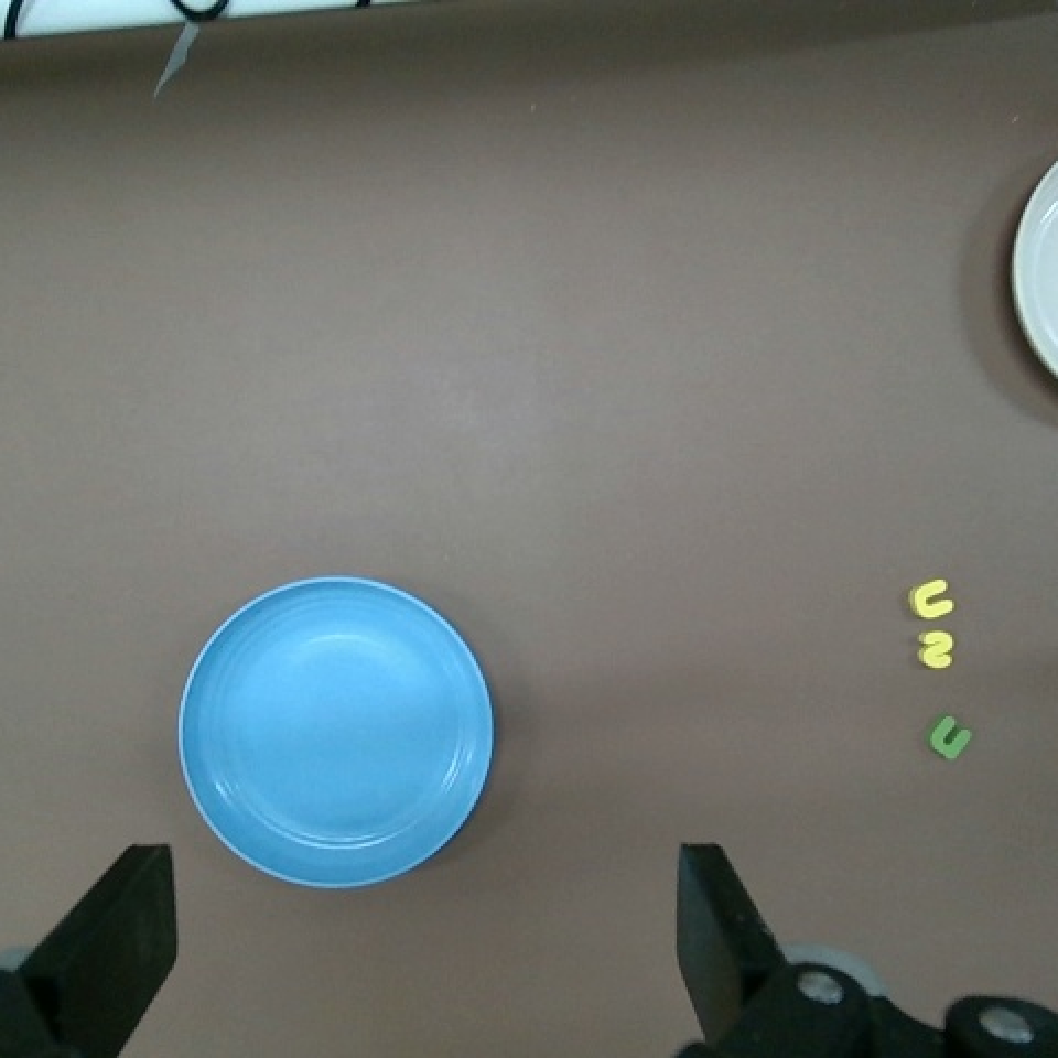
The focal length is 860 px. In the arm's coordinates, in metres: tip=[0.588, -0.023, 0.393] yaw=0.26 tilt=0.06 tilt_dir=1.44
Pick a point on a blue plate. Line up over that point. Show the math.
Blue plate: at (336, 726)
Where the gripper would land: (455, 612)
Error right in the image ≈ -0.079 m
Error up in the image ≈ -0.072 m
Image right, in the arm's axes = (cos(yaw), sin(yaw)) = (cos(0.26), sin(0.26)) = (0.966, 0.257)
Image up, in the arm's axes = (-sin(yaw), cos(yaw)) = (-0.257, 0.966)
Move = error right × image right + error up × image up = -0.079 × (0.966, 0.257) + (-0.072) × (-0.257, 0.966) = (-0.058, -0.090) m
Target = tip + move = (0.588, -0.023) + (-0.058, -0.090) = (0.530, -0.113) m
Length of the move = √((-0.058)² + (-0.090)²) = 0.107 m
Lined up already (within 0.02 m)? 0.107 ≥ 0.02, so no
